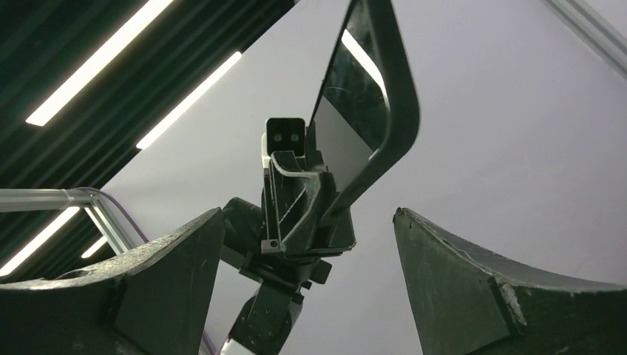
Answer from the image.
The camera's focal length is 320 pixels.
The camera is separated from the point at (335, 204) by 18.6 cm.
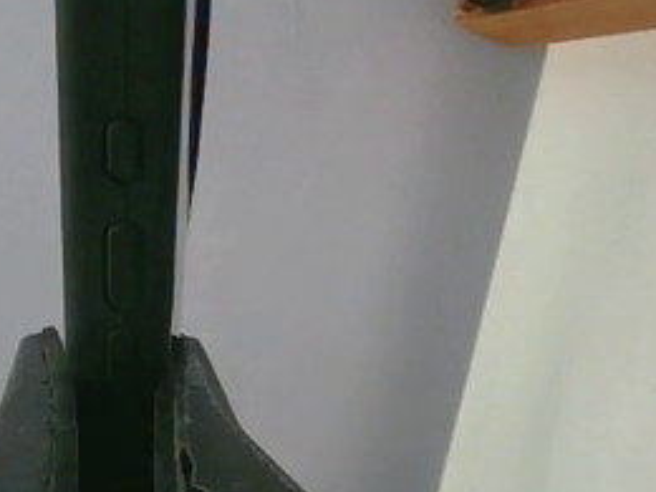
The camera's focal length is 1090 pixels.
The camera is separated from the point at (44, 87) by 61.9 cm.
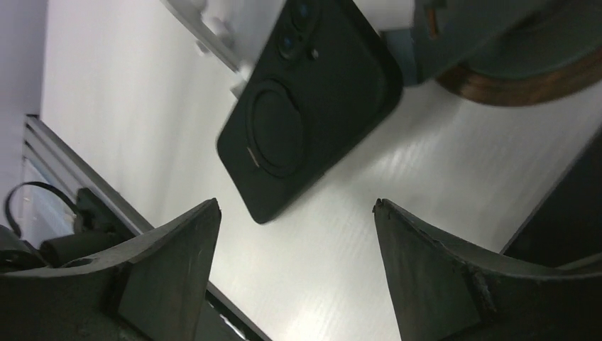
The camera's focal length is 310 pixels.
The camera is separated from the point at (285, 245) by 22.5 cm.
